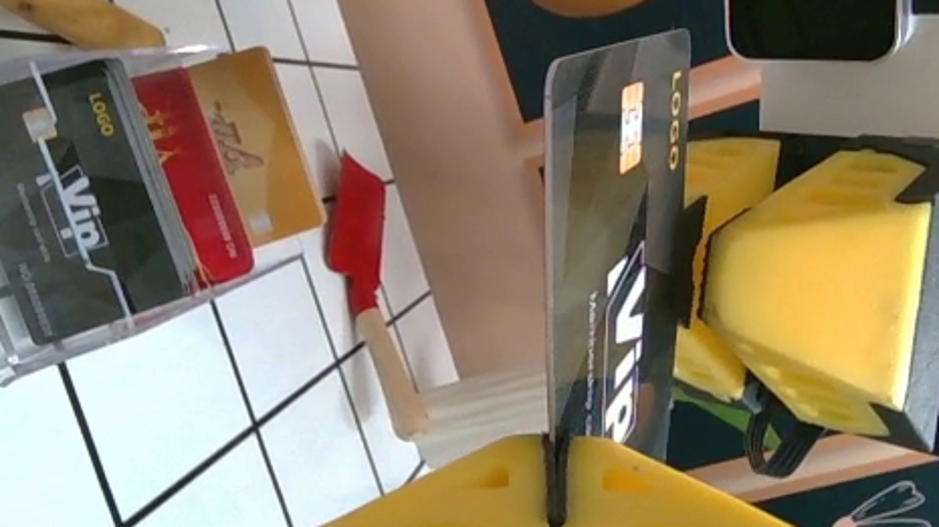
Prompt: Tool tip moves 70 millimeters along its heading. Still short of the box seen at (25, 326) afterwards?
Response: yes

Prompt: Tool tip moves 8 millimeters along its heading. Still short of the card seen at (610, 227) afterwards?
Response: yes

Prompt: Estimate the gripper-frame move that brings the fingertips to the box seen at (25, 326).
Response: left by 18.6 centimeters, then down by 9.6 centimeters, then forward by 15.9 centimeters

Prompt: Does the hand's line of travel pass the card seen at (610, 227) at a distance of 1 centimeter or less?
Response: no

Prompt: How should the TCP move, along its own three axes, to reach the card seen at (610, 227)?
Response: right by 0.7 centimeters, then up by 2.3 centimeters, then forward by 2.1 centimeters

